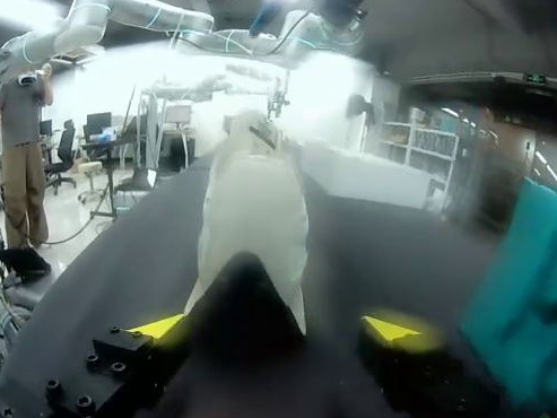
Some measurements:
[INFO] pixel (78,196) depth from viewpoint: 2.36 metres.
[INFO] true distance pixel (158,229) to pixel (348,212): 0.33 metres.
[INFO] true distance pixel (384,133) to pixel (346,121): 0.93 metres.
[INFO] pixel (158,229) compared to pixel (333,122), nearer: Pixel (158,229).
[INFO] true distance pixel (78,196) to pixel (333,122): 4.76 metres.
[INFO] more remote of pixel (384,133) and pixel (348,212): Pixel (384,133).
[INFO] pixel (346,121) distance to camera: 4.76 metres.
